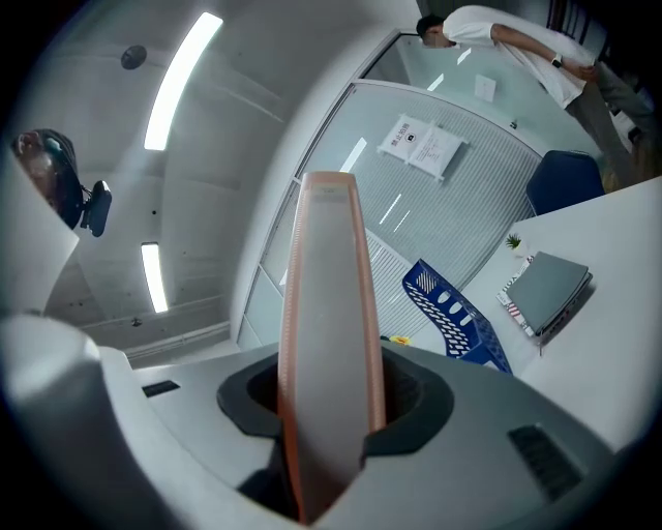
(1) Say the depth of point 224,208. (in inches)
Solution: 81.1
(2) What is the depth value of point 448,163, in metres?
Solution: 0.698
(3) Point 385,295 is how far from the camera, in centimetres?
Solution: 101.2
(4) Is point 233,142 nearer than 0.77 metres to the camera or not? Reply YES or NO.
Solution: NO
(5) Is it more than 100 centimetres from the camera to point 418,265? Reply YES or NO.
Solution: NO
